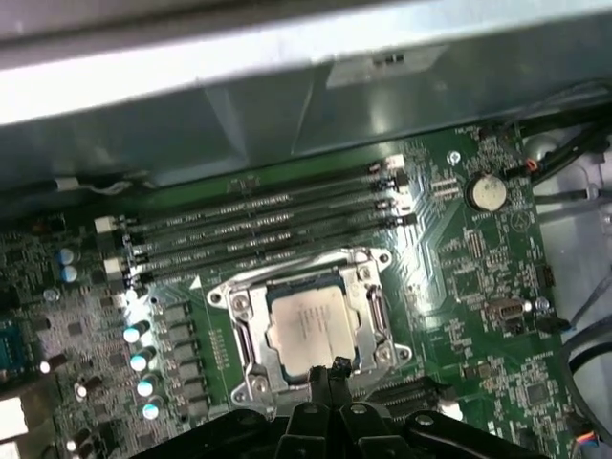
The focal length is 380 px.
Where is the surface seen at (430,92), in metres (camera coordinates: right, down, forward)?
(0.046, -0.051, 0.136)

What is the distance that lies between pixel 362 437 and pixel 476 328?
15.7cm

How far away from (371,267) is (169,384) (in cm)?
12.7

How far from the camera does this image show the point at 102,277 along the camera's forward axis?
0.201 metres

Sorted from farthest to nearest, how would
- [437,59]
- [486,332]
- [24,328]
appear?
[486,332], [24,328], [437,59]

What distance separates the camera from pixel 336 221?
0.209m

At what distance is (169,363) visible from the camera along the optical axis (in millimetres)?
204

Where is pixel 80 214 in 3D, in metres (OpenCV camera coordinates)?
(-0.119, -0.011, 0.199)

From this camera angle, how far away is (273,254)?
8.16 inches

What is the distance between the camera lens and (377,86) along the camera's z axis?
11.6 cm

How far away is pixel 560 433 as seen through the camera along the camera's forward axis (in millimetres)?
227

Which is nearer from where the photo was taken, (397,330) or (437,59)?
(437,59)

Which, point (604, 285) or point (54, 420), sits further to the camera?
point (604, 285)

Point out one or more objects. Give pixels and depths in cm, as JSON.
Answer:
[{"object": "cpu", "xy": [308, 324], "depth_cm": 20.3}, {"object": "metal-framed socket", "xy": [227, 304], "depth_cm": 20.2}]

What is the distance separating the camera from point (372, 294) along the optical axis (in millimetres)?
208

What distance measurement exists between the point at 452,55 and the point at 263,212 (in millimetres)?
126

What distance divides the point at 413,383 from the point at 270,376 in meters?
0.082

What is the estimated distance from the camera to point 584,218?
24.1 centimetres
